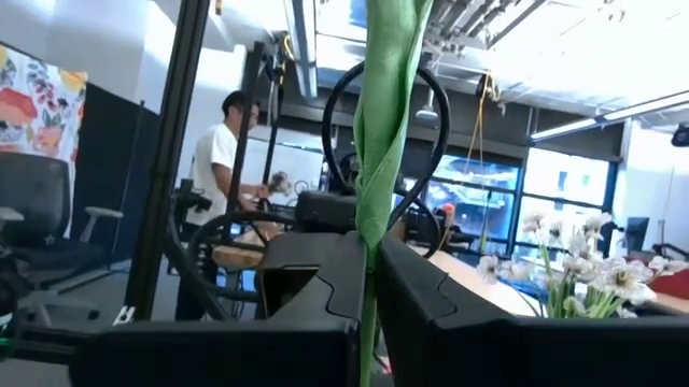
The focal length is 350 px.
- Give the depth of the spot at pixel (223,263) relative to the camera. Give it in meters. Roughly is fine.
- 1.63 meters
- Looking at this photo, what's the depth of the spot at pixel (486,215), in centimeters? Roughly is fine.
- 469 centimeters
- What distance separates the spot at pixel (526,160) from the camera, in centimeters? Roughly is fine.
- 487 centimeters
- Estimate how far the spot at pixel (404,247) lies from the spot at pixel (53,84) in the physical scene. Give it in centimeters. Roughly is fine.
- 336 centimeters
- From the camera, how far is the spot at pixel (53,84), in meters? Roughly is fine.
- 2.54 meters
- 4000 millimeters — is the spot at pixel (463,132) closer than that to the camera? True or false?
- False
